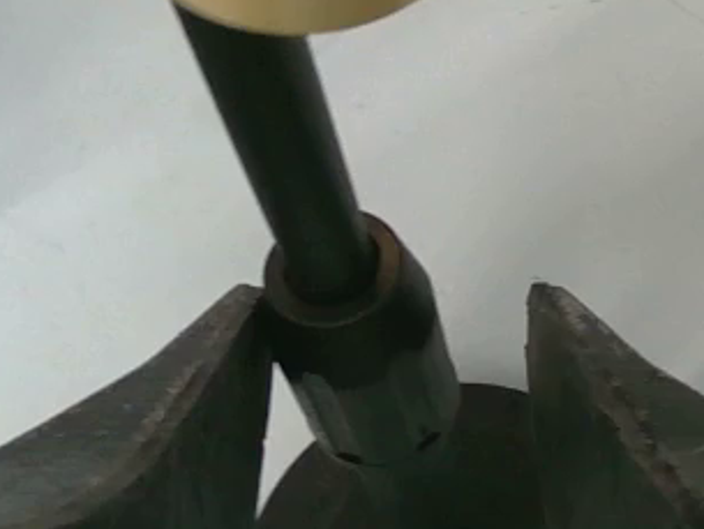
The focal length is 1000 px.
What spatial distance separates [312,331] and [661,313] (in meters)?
0.18

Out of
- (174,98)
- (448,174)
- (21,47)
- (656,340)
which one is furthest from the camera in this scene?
(21,47)

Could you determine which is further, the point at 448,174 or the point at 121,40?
the point at 121,40

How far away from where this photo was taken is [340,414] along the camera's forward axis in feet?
0.46

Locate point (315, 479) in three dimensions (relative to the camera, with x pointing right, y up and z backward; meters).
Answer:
(-0.009, -0.055, -0.263)

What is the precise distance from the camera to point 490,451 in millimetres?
256

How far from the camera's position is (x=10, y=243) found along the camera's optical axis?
0.35 metres

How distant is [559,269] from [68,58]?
8.63 inches

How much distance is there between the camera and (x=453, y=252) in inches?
12.19

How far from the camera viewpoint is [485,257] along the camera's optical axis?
30.6 centimetres

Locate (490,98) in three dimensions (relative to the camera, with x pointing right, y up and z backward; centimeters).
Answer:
(4.9, 5.8, -34.3)

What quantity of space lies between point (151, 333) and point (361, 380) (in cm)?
19.4

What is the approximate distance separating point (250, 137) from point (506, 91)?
0.25m

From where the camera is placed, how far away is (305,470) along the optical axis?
0.869 ft

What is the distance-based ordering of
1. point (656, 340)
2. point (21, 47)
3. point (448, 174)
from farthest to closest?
1. point (21, 47)
2. point (448, 174)
3. point (656, 340)

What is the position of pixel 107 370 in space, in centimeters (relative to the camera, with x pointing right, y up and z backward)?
(-7.4, -3.2, -31.0)

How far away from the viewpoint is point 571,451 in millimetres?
118

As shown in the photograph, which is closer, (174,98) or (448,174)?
(448,174)

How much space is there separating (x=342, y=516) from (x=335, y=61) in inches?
7.07

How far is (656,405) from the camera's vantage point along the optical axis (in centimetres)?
9.8

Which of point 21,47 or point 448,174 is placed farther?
point 21,47

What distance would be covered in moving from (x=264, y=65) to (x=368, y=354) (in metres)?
0.05

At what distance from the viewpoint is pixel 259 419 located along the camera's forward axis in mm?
138
